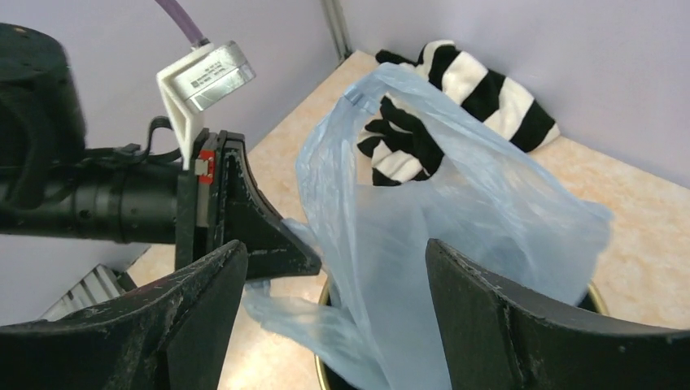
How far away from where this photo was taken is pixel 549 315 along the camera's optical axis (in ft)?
0.237

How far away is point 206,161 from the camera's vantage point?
201mm

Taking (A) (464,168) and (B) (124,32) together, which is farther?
(B) (124,32)

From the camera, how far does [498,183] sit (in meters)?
0.194

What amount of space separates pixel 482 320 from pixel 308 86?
0.812 metres

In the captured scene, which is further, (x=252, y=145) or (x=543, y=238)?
(x=252, y=145)

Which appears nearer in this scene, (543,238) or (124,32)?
(543,238)

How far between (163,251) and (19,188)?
548mm

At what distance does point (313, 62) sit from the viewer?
2.780 ft

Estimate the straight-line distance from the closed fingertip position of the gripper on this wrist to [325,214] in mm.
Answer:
51

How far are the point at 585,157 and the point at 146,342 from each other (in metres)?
0.691

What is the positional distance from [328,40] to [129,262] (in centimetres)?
66.3

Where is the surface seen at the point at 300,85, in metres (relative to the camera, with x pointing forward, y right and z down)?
(0.835, -0.106, -0.266)

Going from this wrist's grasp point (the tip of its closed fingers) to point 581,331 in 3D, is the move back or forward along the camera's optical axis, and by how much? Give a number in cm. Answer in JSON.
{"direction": "back", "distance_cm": 9.3}

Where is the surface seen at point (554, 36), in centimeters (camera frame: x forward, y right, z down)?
(50.6, 30.5, -23.5)

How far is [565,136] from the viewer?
61.8 centimetres

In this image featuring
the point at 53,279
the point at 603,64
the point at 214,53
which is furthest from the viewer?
the point at 53,279

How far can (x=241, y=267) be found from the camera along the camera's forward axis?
140 millimetres

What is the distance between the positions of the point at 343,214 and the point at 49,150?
6.12 inches

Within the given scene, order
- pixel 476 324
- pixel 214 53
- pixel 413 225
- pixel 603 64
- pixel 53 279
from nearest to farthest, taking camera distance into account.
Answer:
pixel 476 324
pixel 214 53
pixel 413 225
pixel 603 64
pixel 53 279

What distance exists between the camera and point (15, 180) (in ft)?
0.605

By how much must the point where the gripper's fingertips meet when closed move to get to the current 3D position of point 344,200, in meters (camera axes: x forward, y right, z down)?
(0.043, 0.004, -0.019)

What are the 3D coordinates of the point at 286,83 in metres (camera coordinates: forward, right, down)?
(0.819, -0.136, -0.266)

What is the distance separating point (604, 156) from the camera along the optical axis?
583 millimetres

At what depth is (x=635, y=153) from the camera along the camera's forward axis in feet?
1.810

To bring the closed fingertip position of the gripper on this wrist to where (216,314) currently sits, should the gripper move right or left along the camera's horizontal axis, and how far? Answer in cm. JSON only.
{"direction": "left", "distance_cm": 3.7}

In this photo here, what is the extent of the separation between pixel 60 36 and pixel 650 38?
772mm
